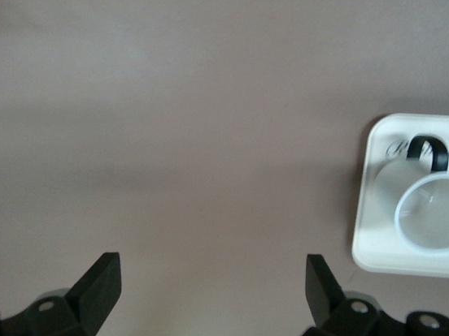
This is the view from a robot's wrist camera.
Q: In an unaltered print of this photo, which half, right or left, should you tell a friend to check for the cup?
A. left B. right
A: B.
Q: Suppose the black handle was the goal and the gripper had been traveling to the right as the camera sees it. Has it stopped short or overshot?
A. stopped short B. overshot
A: A.
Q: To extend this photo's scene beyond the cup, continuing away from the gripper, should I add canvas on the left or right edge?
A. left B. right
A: B.
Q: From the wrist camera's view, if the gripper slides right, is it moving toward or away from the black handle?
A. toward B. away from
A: A.
